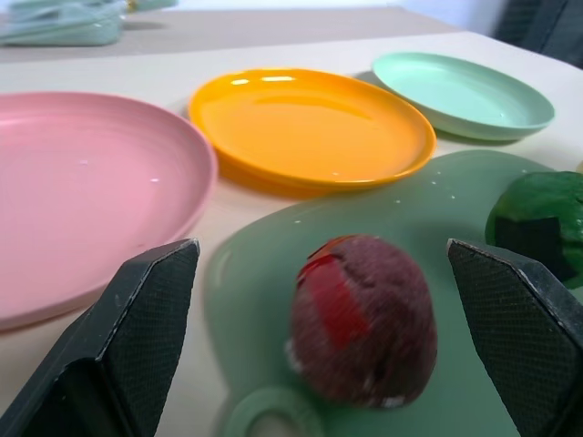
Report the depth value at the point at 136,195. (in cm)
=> 21.6 cm.
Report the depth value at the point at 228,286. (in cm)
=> 17.4 cm.
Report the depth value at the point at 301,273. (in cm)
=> 13.6 cm.
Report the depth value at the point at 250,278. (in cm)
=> 18.0 cm.
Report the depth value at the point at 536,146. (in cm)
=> 34.7 cm.
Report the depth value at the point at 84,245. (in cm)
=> 18.4 cm.
